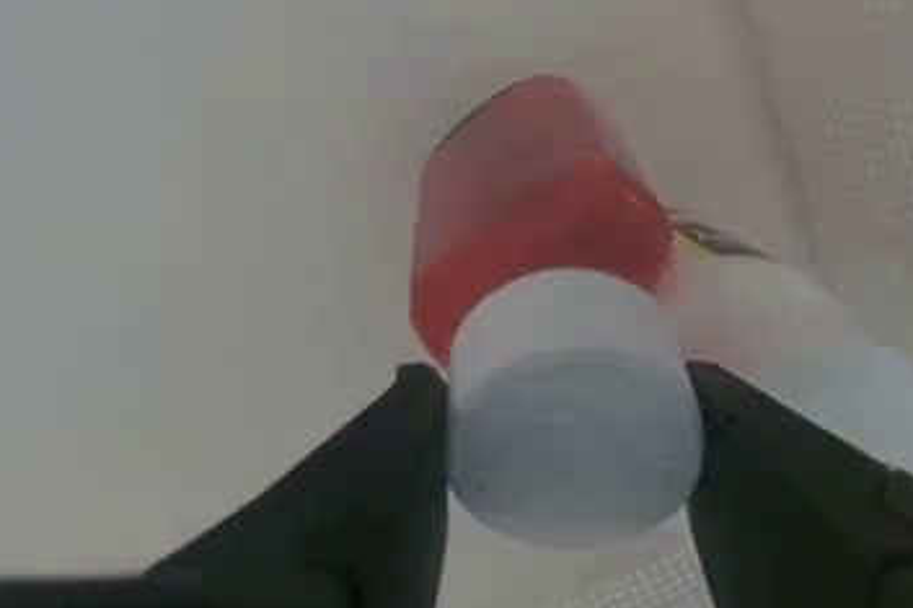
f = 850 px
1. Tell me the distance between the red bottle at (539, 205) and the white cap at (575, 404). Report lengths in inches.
1.7 inches
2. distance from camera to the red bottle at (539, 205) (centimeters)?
12.6 centimeters
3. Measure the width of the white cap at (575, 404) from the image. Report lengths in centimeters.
2.6 centimeters
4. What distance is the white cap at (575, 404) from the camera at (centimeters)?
9.0 centimeters
